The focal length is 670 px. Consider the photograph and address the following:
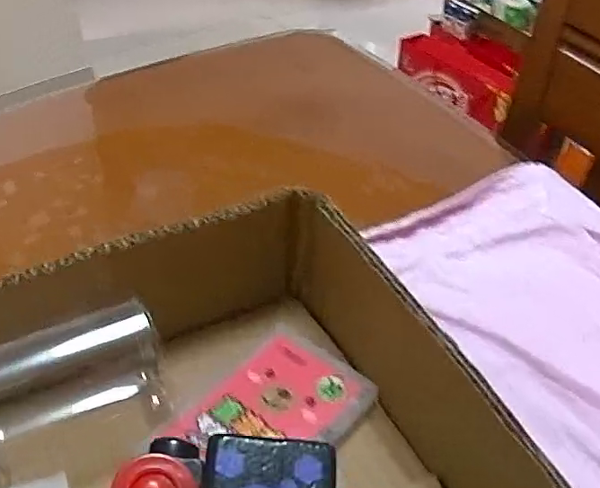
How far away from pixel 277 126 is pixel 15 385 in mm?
291

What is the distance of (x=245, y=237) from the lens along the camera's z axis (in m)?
0.287

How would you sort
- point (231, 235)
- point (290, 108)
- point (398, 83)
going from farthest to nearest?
point (398, 83) → point (290, 108) → point (231, 235)

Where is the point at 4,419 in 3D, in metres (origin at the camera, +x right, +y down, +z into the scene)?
(-0.107, 0.062, 0.221)

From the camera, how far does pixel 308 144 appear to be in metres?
0.451

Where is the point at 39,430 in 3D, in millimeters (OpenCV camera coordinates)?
(-108, 76, 256)

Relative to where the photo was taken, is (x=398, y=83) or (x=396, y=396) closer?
(x=396, y=396)

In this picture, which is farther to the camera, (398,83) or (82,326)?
(398,83)

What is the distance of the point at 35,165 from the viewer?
0.423 m

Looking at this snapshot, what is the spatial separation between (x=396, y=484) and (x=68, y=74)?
2048 mm

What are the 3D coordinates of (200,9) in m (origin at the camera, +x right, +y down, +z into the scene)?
(-0.383, -0.978, 2.633)

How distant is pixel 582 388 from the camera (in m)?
0.300

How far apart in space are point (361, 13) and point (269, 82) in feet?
7.592

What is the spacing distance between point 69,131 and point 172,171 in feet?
0.318

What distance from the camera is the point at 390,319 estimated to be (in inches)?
9.90

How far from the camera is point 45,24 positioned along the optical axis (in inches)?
74.09

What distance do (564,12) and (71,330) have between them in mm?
456

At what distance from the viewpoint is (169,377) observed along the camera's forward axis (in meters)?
0.282

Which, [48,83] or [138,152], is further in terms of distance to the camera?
[48,83]

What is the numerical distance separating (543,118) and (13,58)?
1.775 meters

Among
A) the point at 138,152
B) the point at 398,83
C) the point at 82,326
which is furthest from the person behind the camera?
the point at 398,83

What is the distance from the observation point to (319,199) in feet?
0.929

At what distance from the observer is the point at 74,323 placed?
0.780ft
